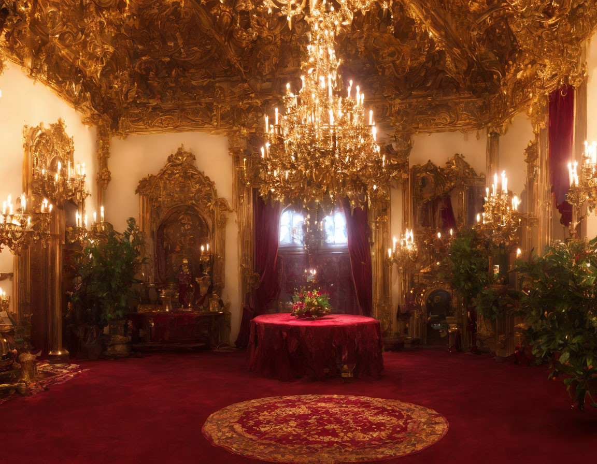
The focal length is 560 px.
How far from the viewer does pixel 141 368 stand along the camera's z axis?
8914 millimetres

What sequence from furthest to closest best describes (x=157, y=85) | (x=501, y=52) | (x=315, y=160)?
(x=157, y=85)
(x=501, y=52)
(x=315, y=160)

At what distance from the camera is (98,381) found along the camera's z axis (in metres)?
7.74

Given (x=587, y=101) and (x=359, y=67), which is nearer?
(x=587, y=101)

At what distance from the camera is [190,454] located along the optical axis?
4699 millimetres

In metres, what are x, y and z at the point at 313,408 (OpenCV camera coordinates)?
(0.17, 1.97, 6.20)

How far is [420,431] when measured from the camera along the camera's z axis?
209 inches

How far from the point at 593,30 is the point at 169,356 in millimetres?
8423

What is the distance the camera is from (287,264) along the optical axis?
38.3 feet

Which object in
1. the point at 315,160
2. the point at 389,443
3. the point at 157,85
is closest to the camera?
the point at 389,443

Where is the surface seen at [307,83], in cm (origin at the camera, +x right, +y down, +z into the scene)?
(10, -181, 680)

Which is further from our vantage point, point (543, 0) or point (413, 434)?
point (543, 0)

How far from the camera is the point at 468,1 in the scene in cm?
882

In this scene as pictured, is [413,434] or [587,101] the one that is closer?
[413,434]

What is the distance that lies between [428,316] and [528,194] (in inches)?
123

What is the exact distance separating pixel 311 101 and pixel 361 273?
5.35 m

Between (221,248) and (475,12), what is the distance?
6.47 metres

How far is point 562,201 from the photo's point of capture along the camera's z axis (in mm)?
7668

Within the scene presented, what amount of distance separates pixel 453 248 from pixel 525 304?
9.97ft

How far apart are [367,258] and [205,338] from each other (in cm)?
360

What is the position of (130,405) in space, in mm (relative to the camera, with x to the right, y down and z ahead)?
(-1922, 1987, 6398)

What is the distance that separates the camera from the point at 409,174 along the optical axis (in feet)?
36.9

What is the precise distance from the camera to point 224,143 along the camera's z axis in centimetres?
1181
